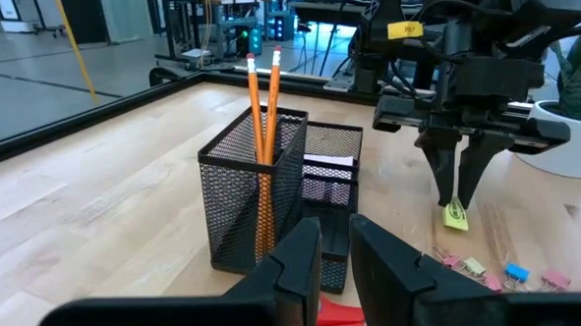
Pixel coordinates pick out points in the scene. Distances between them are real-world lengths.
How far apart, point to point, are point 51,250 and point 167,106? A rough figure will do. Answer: roughly 37 cm
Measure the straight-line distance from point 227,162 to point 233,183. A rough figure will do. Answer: That's roughly 2 cm.
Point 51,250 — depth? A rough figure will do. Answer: The camera is 27 cm from point 51,250.
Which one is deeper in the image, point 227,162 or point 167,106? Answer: The farther one is point 167,106.
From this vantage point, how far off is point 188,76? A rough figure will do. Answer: 71 cm.
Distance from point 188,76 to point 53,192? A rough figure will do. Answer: Approximately 43 cm.
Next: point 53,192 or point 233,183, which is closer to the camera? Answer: Looks like point 233,183.
